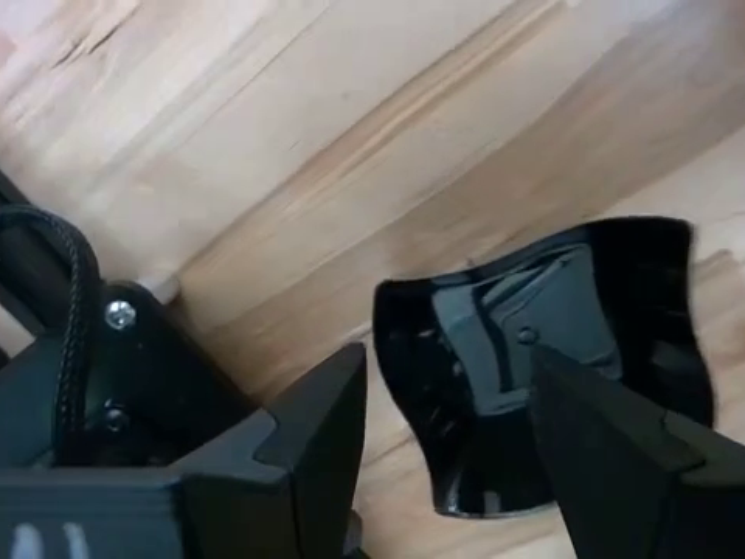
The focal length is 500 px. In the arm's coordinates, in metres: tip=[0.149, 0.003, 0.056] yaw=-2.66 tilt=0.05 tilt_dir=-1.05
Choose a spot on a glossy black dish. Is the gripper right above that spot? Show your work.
Glossy black dish: at (444, 331)
Going straight down, the gripper lands at: (441, 297)
Gap right in the picture ~ 0.001 m
Gap up in the picture ~ -0.011 m
Picture right, in the arm's axes = (cos(yaw), sin(yaw)) = (cos(-2.66), sin(-2.66)) = (-0.886, -0.463)
Picture up, in the arm's axes = (-sin(yaw), cos(yaw)) = (0.463, -0.886)
Move = gap right * picture right + gap up * picture up = 0.001 * (-0.886, -0.463) + (-0.011) * (0.463, -0.886) = (-0.006, 0.009) m
New position = tip + move = (0.149, 0.003) + (-0.006, 0.009) = (0.143, 0.012) m
Length of the move = sqrt((-0.006)**2 + 0.009**2) = 0.011 m
Lined up (within 0.02 m)? 0.011 < 0.02, so yes
